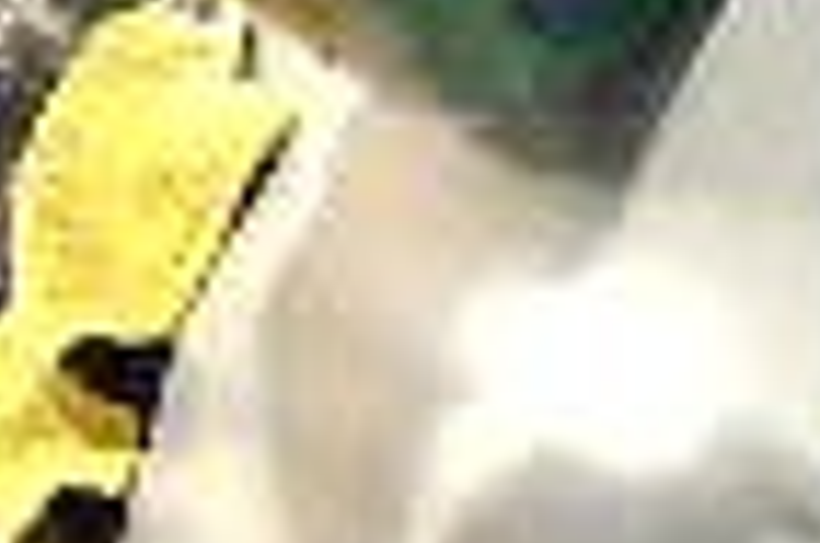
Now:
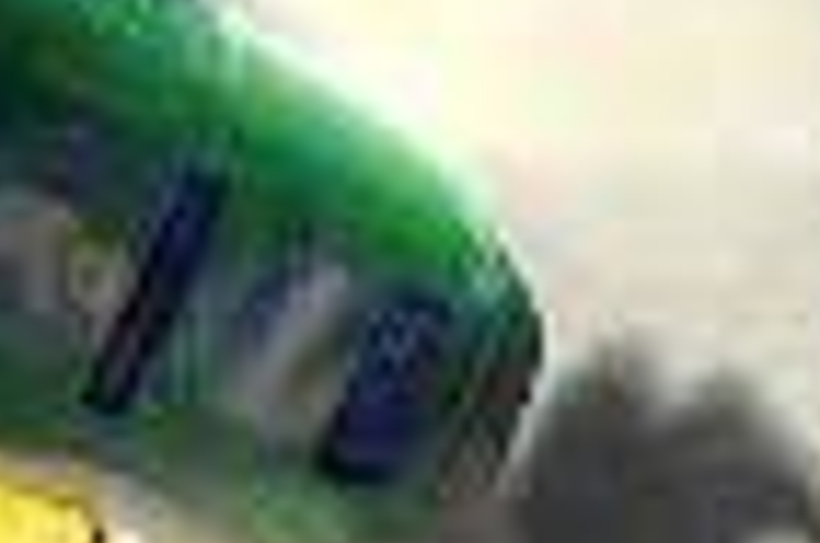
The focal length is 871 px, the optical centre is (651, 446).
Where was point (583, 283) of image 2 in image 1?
out of view
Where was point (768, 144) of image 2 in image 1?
out of view
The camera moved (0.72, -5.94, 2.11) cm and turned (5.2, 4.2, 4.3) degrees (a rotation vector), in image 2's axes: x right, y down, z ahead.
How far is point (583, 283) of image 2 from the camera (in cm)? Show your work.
Same point in image 1: out of view, so can't triangulate
Depth by eye ≈ 11.9 cm
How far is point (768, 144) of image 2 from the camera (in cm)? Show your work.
Same point in image 1: out of view, so can't triangulate
Depth by eye ≈ 10.6 cm
